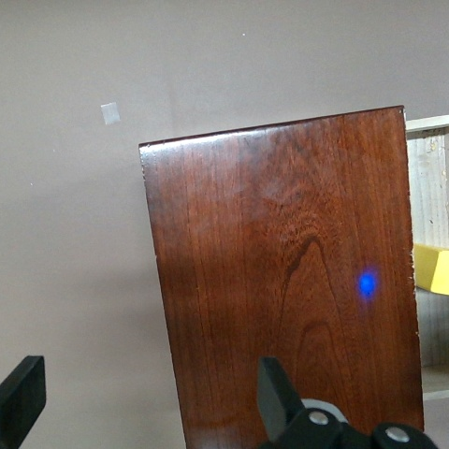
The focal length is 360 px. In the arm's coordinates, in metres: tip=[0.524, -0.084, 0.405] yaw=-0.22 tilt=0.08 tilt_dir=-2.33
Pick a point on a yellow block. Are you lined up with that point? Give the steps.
Yellow block: at (443, 270)
Where the gripper would land: (172, 259)
Offset right in the image ≈ 0.298 m
Offset up in the image ≈ -0.027 m
Image right, in the arm's axes = (cos(yaw), sin(yaw)) = (cos(-0.22), sin(-0.22)) = (0.976, -0.218)
Image up, in the arm's axes = (-sin(yaw), cos(yaw)) = (0.218, 0.976)
Move = offset right * image right + offset up * image up = 0.298 * (0.976, -0.218) + (-0.027) * (0.218, 0.976) = (0.285, -0.091) m
New position = tip + move = (0.524, -0.084) + (0.285, -0.091) = (0.809, -0.175) m
Length of the move = sqrt(0.285^2 + (-0.091)^2) = 0.299 m
Lined up (within 0.02 m)? 0.299 >= 0.02, so no
